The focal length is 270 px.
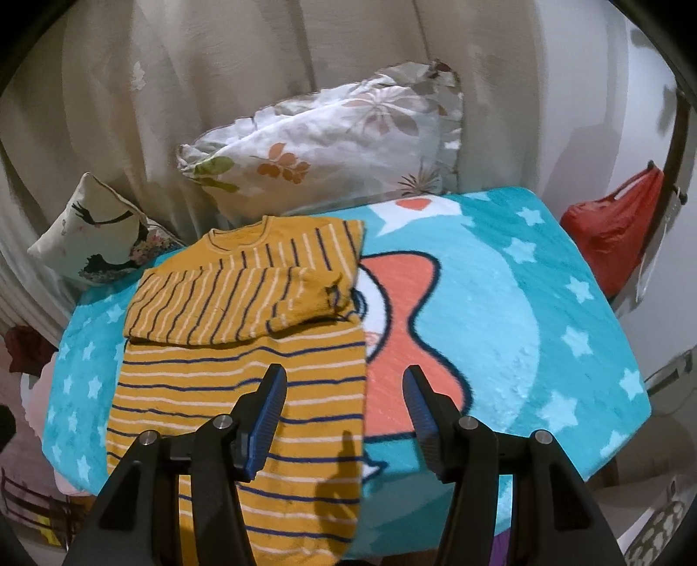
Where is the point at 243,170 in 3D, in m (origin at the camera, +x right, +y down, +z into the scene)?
(-0.158, -0.202, 0.364)

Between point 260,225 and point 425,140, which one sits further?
point 260,225

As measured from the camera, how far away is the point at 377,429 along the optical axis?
9.28 inches

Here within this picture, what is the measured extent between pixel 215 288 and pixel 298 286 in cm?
13.3

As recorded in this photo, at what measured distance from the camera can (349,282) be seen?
0.323m

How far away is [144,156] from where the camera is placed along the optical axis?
1.125 feet

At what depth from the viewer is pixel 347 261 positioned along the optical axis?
0.346m

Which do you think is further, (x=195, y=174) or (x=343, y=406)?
(x=195, y=174)

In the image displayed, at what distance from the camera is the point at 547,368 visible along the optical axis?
0.228m

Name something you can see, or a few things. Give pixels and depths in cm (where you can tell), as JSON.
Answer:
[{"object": "striped sweater", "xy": [242, 388]}, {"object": "turquoise star blanket", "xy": [545, 305], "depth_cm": 27.4}]

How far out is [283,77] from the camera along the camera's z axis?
0.294m

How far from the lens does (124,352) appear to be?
348mm

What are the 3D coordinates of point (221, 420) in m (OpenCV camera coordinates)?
(-0.040, 0.039, 0.074)

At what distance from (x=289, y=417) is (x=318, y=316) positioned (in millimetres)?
113

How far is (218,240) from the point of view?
0.451 meters

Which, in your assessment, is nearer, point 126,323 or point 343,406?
point 343,406

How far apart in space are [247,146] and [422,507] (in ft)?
1.629

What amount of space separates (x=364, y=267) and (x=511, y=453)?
1.034ft
